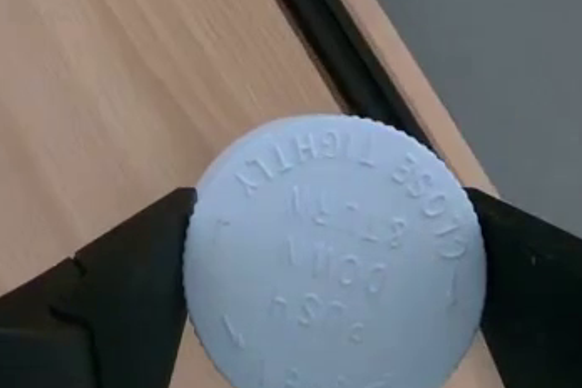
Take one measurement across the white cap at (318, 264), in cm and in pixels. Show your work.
Actual size ≈ 4.8 cm
Edge pixels: (184, 264), (484, 264)
Size in the image = 484 - 184 = 300 px
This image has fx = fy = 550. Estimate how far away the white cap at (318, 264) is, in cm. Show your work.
Depth = focal length * actual size / size in the image = 550 * 4.8 / 300 = 8.8 cm
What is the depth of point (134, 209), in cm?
21.4
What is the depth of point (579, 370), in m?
0.068
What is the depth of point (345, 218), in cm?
8.5
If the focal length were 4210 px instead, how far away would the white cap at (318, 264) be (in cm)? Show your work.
Depth = focal length * actual size / size in the image = 4210 * 4.8 / 300 = 67.4 cm
